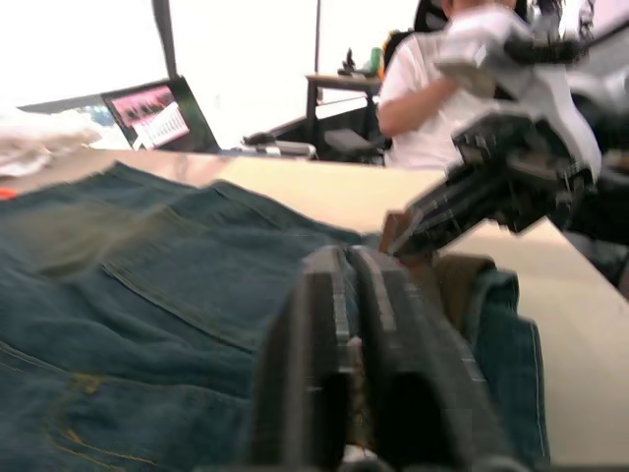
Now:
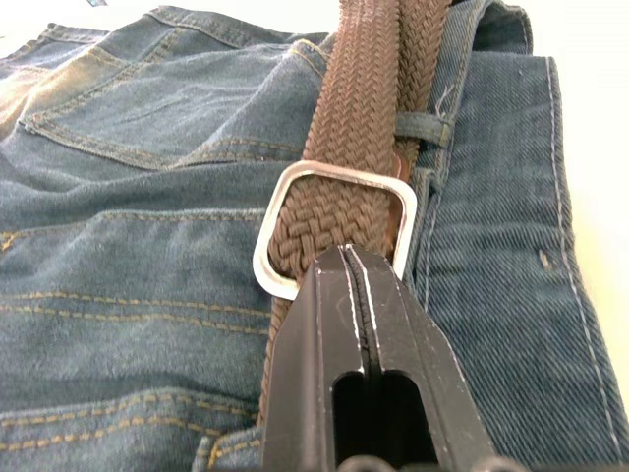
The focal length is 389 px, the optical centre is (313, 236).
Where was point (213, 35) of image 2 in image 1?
[263, 215]
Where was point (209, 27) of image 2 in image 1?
[261, 207]
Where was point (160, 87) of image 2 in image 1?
[216, 251]
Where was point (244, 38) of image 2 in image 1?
[288, 222]
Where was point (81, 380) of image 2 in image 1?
out of view
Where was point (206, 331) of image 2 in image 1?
out of view
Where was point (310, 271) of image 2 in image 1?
out of view
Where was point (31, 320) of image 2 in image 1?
out of view
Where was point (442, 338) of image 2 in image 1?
on the gripper
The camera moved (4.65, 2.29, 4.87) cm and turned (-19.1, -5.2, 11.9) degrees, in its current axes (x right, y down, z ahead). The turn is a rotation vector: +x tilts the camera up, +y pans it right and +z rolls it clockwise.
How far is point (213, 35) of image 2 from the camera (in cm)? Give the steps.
In image 1: (263, 215)
Lens distortion: small
Without the rotation = (263, 215) rotated by (19.1, 5.2, -11.9) degrees = (279, 87)
Parallax in x = 279 - 213 = 66 px
Pixels from centre = 279 - 313 = -34 px
Depth = (focal length * move right - pixels from centre * move ahead) / parallax = (389 * 4.65 - (-34) * 4.87) / 66 = (1808.85 - (-165.58)) / 66 = 1974.43 / 66 = 29.9 cm
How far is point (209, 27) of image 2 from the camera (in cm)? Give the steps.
In image 1: (261, 207)
Lens distortion: small
Without the rotation = (261, 207) rotated by (19.1, 5.2, -11.9) degrees = (275, 79)
Parallax in x = 275 - 209 = 66 px
Pixels from centre = 275 - 313 = -38 px
Depth = (focal length * move right - pixels from centre * move ahead) / parallax = (389 * 4.65 - (-38) * 4.87) / 66 = (1808.85 - (-185.06)) / 66 = 1993.91 / 66 = 30.2 cm
